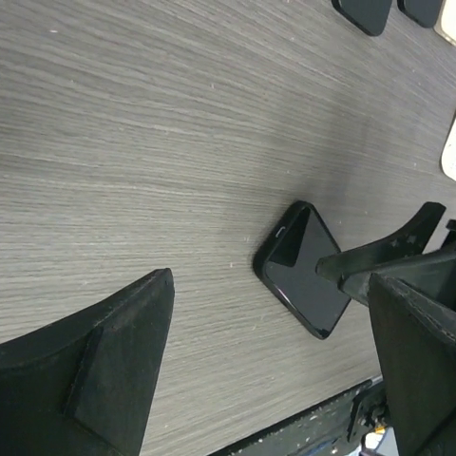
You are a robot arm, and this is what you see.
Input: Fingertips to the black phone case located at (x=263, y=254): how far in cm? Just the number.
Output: 17.6
